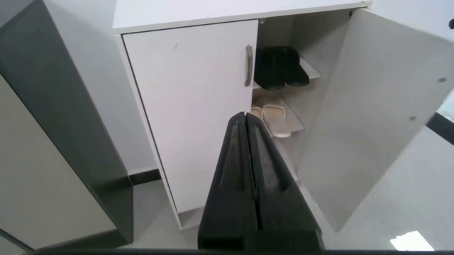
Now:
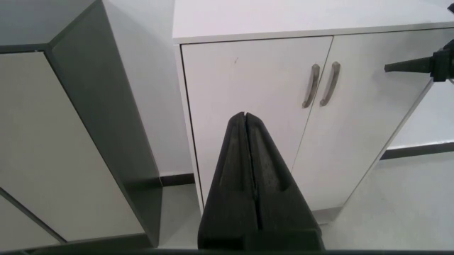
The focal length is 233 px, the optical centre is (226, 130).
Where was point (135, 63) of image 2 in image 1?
[86, 62]
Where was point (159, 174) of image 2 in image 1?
[128, 173]
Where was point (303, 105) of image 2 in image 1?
[245, 84]
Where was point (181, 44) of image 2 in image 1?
[123, 34]
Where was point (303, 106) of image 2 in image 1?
[246, 85]
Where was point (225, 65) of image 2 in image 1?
[167, 51]
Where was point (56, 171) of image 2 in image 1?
[12, 173]
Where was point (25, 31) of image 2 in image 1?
out of view
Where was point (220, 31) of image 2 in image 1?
[157, 20]
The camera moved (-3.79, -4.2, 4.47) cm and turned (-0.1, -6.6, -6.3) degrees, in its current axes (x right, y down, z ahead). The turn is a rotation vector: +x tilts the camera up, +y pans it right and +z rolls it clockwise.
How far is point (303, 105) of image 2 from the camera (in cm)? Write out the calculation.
In image 1: (245, 84)
Lens distortion: small
With the camera's turn undone = (245, 84) rotated by (0.1, 6.6, 6.3) degrees = (277, 87)
Shift in x = 277 - 303 = -26 px
Pixels from centre = 277 - 226 = 51 px
Depth = (focal length * move right - pixels from centre * move ahead) / shift = (233 * (-3.79) - 51 * 4.47) / (-26) = (-883.07 - 227.97) / (-26) = -1111.04 / (-26) = 42.7 cm
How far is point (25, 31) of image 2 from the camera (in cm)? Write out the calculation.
In image 1: out of view, so can't triangulate
Estimated depth ≈ 33.5 cm
